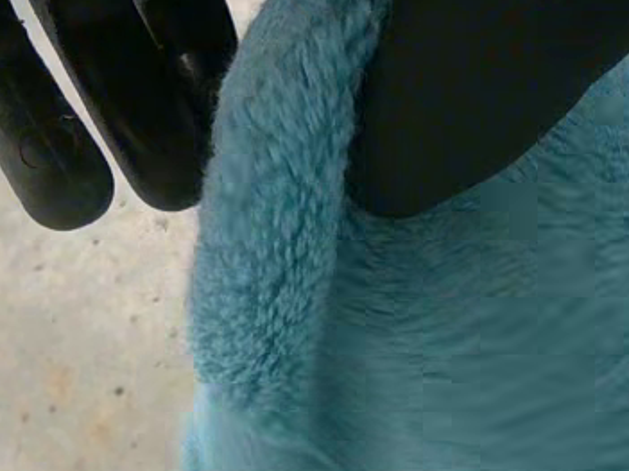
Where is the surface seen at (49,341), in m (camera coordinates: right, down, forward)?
(-0.246, 0.098, 0.636)

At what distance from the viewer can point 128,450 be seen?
22.43 inches

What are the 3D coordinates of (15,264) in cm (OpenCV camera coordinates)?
(-30.2, 2.9, 68.6)

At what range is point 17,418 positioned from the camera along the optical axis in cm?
60.3

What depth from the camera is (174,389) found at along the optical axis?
59.0cm

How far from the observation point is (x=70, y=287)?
25.93 inches

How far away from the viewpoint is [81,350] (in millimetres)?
623

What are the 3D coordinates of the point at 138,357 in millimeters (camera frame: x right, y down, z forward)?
(-154, 107, 609)

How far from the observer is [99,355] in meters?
0.617

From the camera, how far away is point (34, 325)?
64.6cm

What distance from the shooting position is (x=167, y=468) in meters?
0.559

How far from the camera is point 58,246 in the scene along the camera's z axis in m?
0.686
